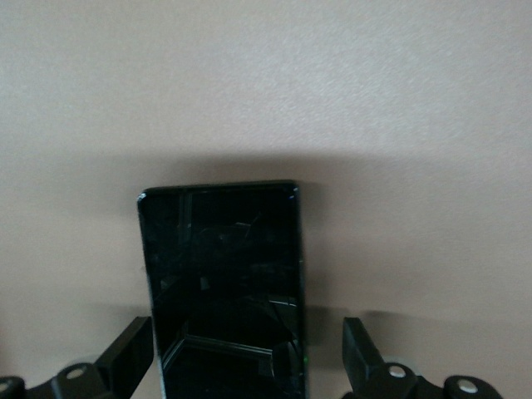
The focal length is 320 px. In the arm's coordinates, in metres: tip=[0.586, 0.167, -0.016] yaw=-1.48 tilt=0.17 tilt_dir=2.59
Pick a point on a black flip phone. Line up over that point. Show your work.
Black flip phone: pixel (224, 263)
Going straight down, the gripper lands at: (248, 324)
Gap right in the picture ≈ -0.004 m
Gap up in the picture ≈ 0.045 m
Picture right, in the arm's axes = (cos(yaw), sin(yaw)) = (cos(-1.48), sin(-1.48)) = (0.091, -0.996)
Picture up, in the arm's axes = (-sin(yaw), cos(yaw)) = (0.996, 0.091)
Move = gap right × picture right + gap up × picture up = -0.004 × (0.091, -0.996) + 0.045 × (0.996, 0.091) = (0.044, 0.008) m
Goal = tip + move = (0.586, 0.167) + (0.044, 0.008) = (0.630, 0.175) m
Distance to move = √(0.044² + 0.008²) = 0.045 m
Lined up before the move (within 0.02 m)? 0.045 ≥ 0.02, so no
